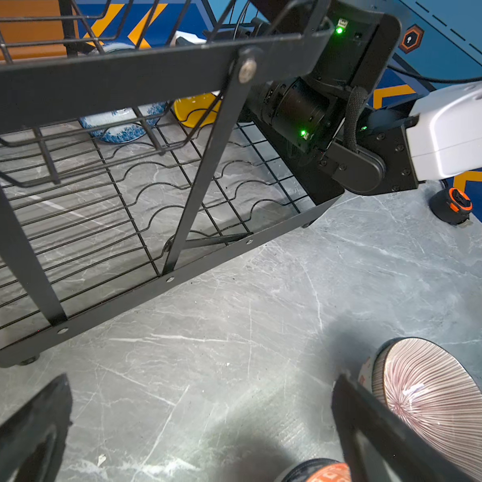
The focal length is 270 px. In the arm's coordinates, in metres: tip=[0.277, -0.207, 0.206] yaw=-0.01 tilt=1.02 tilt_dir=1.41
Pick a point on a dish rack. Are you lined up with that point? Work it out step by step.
Dish rack: at (75, 223)
Going straight down, the gripper lands at: (152, 403)
Error right in the picture ≈ -0.104 m
Error up in the picture ≈ 0.171 m
Picture right, in the arm's axes = (cos(yaw), sin(yaw)) = (cos(-0.01), sin(-0.01)) = (1.000, -0.010)
Picture up, in the arm's axes = (-sin(yaw), cos(yaw)) = (0.010, 1.000)
Move = error right · picture right + error up · picture up = -0.104 · (1.000, -0.010) + 0.171 · (0.010, 1.000) = (-0.102, 0.172) m
Target = tip + move = (0.277, -0.207) + (-0.102, 0.172) = (0.175, -0.035) m
Length of the move = √((-0.102)² + 0.172²) = 0.200 m
Lined up (within 0.02 m)? 0.200 ≥ 0.02, so no
